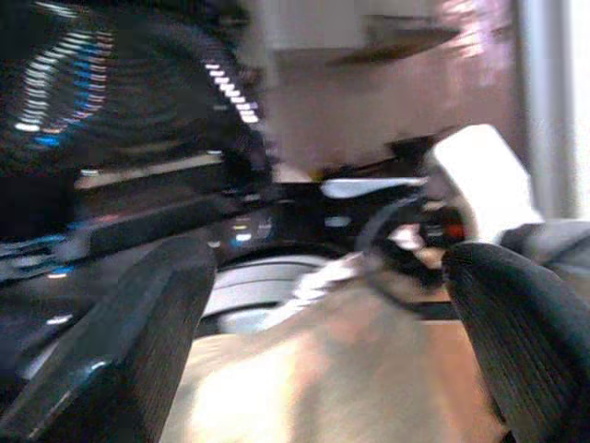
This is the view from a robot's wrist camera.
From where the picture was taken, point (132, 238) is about 594 mm away.
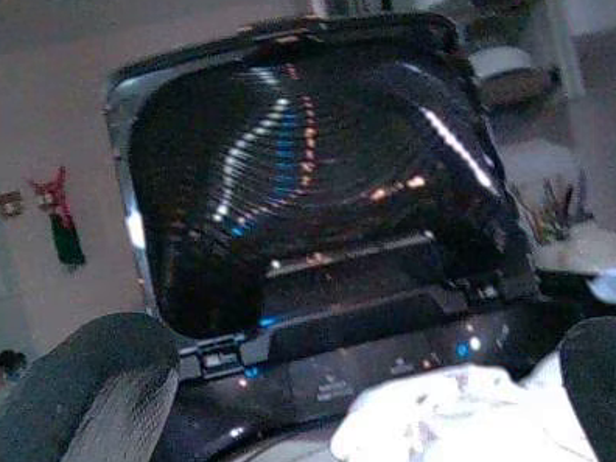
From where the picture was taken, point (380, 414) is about 454 mm away.
